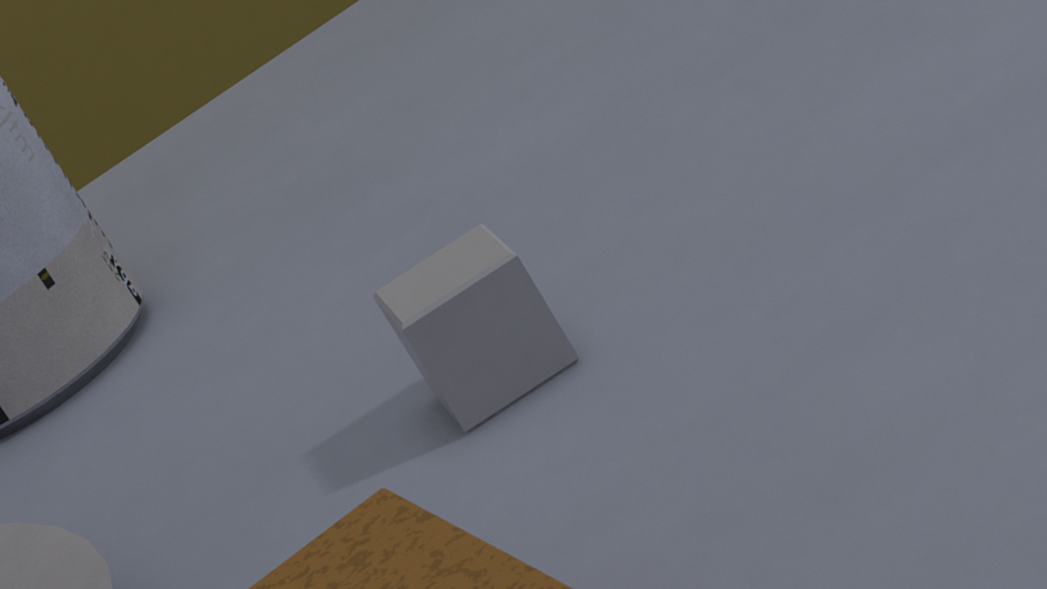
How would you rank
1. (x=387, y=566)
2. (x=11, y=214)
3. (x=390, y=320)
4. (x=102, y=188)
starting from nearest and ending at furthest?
(x=387, y=566), (x=390, y=320), (x=11, y=214), (x=102, y=188)

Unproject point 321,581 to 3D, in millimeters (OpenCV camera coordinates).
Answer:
(-34, 48, 513)

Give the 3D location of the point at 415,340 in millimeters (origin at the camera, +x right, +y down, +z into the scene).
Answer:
(-22, 9, 625)

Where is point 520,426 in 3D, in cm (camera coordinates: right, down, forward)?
(-0.1, 2.7, 62.3)

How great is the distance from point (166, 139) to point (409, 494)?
0.36m

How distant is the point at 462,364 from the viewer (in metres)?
0.63

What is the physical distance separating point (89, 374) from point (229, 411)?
0.267 feet

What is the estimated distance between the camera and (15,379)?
2.555 ft

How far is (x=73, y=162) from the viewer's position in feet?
3.81

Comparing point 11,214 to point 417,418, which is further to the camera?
point 11,214

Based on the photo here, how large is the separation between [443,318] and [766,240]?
2.77 inches

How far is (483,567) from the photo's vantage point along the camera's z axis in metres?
0.49

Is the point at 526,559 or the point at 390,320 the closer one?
the point at 526,559

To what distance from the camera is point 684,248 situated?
2.164 feet

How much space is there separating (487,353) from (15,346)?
7.50 inches

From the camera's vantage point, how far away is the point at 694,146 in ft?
2.33

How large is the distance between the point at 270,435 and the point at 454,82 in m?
0.19

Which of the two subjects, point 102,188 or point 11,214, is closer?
point 11,214

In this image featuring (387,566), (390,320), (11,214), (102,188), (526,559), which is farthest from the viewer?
(102,188)

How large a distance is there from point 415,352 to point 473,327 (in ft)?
0.04

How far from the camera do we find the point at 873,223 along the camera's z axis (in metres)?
0.62

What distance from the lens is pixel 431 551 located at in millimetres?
501

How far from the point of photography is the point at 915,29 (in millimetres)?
700
